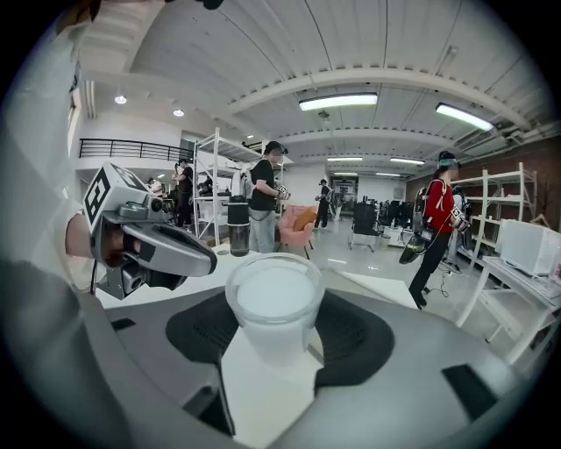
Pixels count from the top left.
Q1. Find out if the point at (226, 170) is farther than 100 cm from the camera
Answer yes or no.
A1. Yes.

